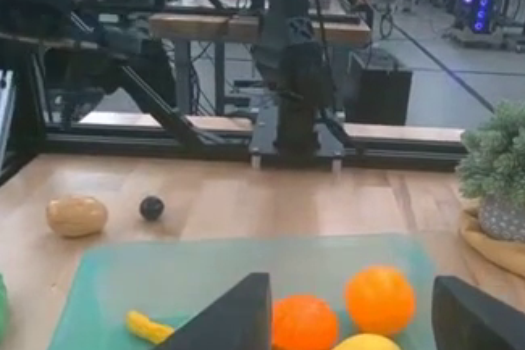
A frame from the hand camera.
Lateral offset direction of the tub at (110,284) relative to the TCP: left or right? Left.
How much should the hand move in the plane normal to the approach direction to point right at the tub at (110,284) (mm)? 155mm left, 125mm down.
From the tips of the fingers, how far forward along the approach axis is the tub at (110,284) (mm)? About 255mm.
